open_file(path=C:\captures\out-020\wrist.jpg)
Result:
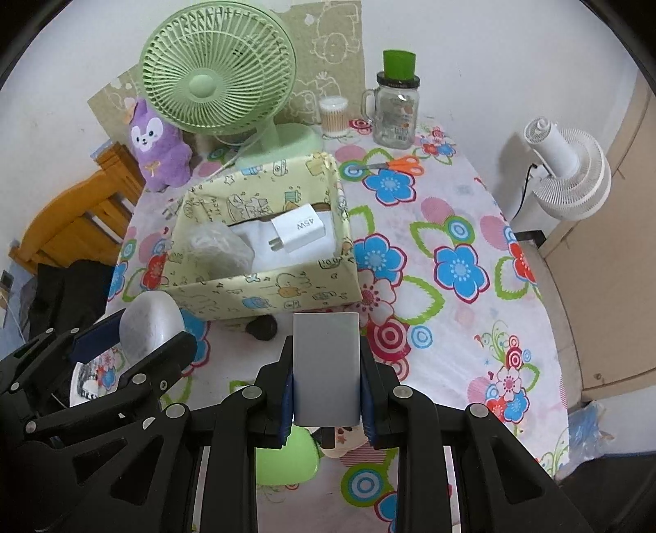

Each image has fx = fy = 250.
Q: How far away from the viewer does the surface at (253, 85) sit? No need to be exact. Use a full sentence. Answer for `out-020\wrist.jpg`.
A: The surface at (253, 85) is at a depth of 219 millimetres.
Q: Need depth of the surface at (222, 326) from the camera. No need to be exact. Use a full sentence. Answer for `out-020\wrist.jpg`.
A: The depth of the surface at (222, 326) is 298 millimetres.
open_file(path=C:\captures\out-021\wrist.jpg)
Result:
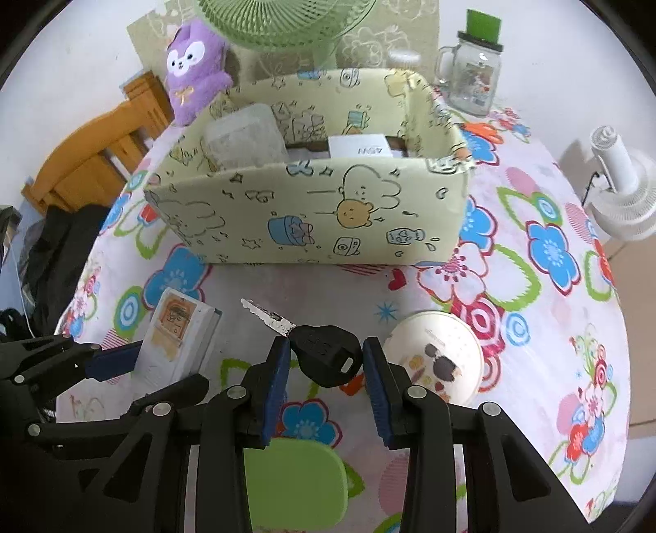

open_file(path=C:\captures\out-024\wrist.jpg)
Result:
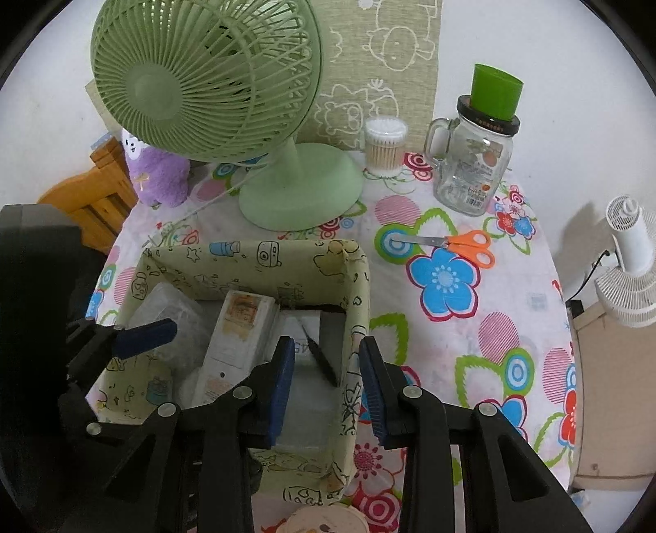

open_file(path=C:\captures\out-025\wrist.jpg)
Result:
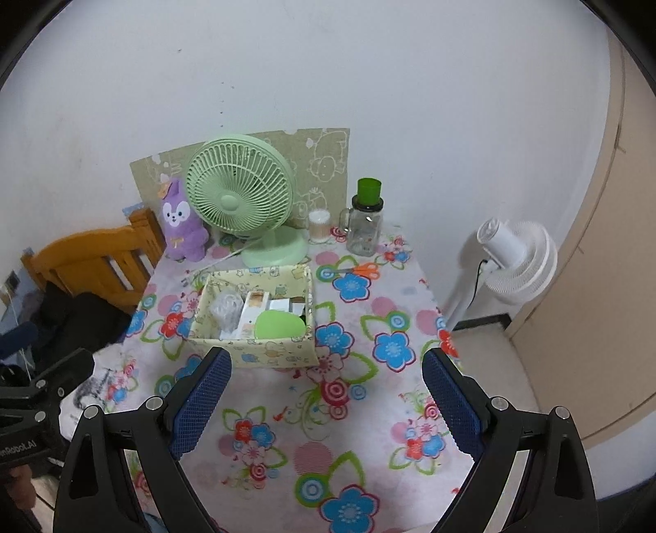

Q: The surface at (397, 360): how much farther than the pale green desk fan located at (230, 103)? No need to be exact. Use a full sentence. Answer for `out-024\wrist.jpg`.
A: Compared with the pale green desk fan located at (230, 103), the surface at (397, 360) is farther from the lens by 94 millimetres.
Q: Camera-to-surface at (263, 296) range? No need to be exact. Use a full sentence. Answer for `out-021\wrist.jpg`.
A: The image puts the surface at (263, 296) at a depth of 191 millimetres.
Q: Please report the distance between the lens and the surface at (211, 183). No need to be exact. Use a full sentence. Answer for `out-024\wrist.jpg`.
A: The surface at (211, 183) lies at roughly 373 millimetres from the camera.
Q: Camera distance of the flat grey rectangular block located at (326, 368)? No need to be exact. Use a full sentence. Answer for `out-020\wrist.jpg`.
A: Along the camera's viewing axis, the flat grey rectangular block located at (326, 368) is 90 millimetres out.
